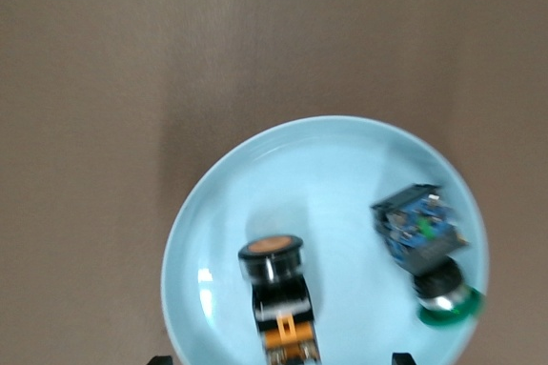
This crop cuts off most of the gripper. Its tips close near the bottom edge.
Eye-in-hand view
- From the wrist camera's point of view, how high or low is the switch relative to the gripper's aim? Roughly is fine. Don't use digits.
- two centimetres up
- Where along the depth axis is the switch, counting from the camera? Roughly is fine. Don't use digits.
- nineteen centimetres
